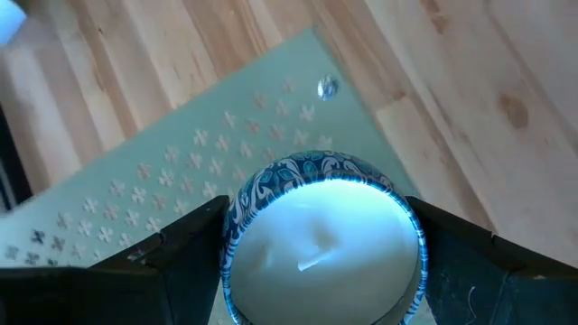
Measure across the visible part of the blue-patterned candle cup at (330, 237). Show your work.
True size ≈ 5.7 cm
Edge pixels: (224, 237), (424, 237)
Size in pixels = 424 - 224 = 200 px
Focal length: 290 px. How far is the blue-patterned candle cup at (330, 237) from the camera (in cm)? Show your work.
Depth = focal length · true size / size in pixels = 290 · 5.7 / 200 = 8.3 cm
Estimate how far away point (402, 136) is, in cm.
26.9
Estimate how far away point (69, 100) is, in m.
0.319
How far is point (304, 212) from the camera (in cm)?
8.1
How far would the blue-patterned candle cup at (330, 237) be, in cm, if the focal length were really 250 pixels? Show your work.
Depth = focal length · true size / size in pixels = 250 · 5.7 / 200 = 7.1 cm
